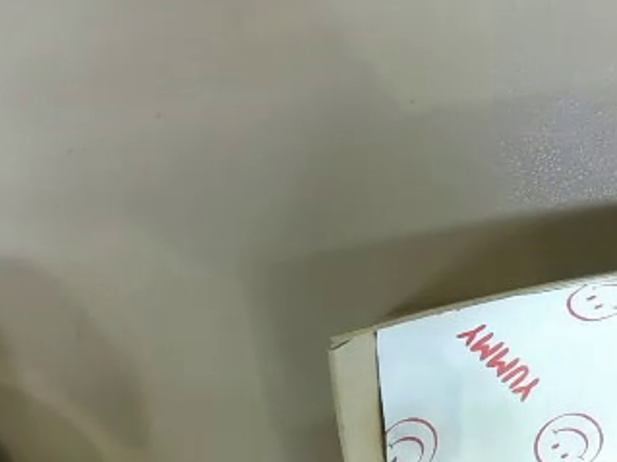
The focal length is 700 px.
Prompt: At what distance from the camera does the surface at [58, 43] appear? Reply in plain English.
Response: The depth at the surface at [58, 43] is 5.8 in.

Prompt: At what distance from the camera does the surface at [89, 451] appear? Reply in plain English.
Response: The depth at the surface at [89, 451] is 6.6 in.

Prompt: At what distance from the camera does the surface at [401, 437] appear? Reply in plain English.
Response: The depth at the surface at [401, 437] is 6.4 in.

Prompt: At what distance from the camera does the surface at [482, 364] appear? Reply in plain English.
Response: The depth at the surface at [482, 364] is 6.2 in.

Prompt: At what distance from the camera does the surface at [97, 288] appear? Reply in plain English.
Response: The depth at the surface at [97, 288] is 6.2 in.

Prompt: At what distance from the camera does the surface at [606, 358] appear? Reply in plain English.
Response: The depth at the surface at [606, 358] is 6.1 in.

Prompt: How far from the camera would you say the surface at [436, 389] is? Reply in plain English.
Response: The depth at the surface at [436, 389] is 6.3 in.

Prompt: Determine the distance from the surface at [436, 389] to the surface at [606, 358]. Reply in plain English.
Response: The surface at [606, 358] lies at a distance from the surface at [436, 389] of about 1.7 in.

